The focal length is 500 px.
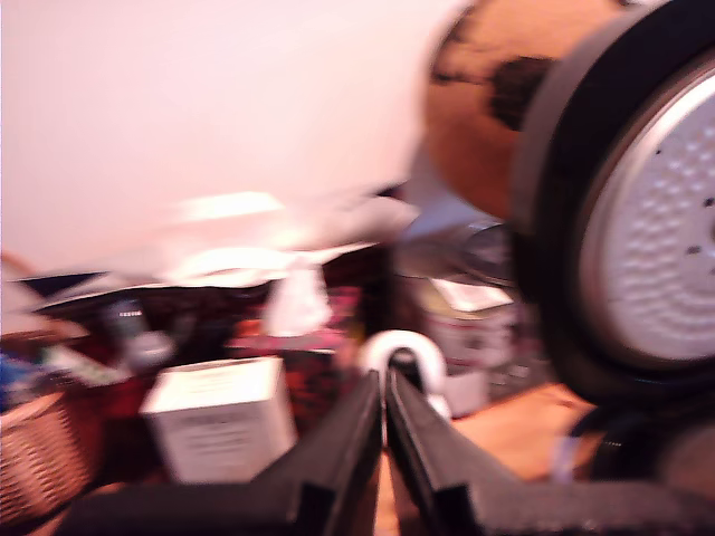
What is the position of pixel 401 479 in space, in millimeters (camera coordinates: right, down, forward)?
(8, 43, 102)

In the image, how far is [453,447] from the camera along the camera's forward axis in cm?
8.9

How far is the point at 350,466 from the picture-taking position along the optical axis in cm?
8.4

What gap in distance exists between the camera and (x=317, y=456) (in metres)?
0.088

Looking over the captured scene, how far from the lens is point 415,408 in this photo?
0.347ft

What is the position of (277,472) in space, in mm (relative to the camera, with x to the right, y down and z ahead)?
(-14, 34, 82)

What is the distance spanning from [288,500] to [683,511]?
0.135ft

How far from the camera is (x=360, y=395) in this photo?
0.113 meters

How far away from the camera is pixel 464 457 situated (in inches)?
3.37

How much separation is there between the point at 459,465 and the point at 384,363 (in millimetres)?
496

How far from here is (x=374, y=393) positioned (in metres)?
0.114

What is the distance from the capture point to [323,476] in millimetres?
81

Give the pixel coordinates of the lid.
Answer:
(570,222)
